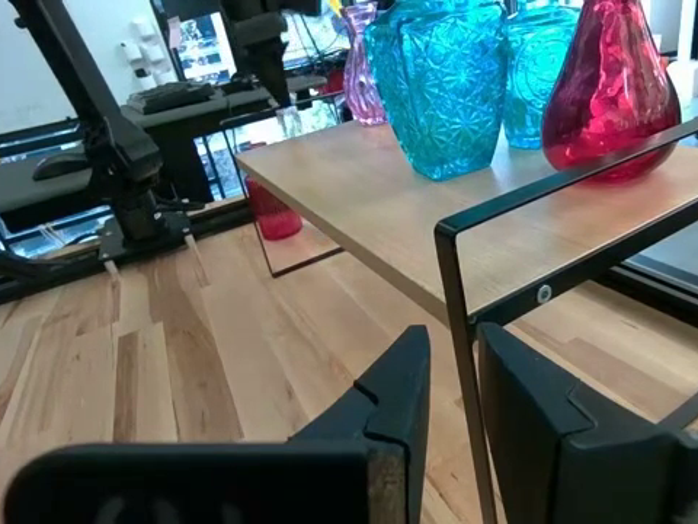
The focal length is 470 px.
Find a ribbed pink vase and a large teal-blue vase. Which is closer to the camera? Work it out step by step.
Ribbed pink vase: at (362, 96), depth ≈ 47.4 cm
Large teal-blue vase: at (436, 42), depth ≈ 25.6 cm
Depths: 25.6 < 47.4
Closer to the camera: large teal-blue vase
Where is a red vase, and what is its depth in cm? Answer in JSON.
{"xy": [614, 106], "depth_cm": 22.7}
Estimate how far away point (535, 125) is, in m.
0.311
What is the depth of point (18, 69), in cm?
255.2
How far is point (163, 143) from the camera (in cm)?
100.6
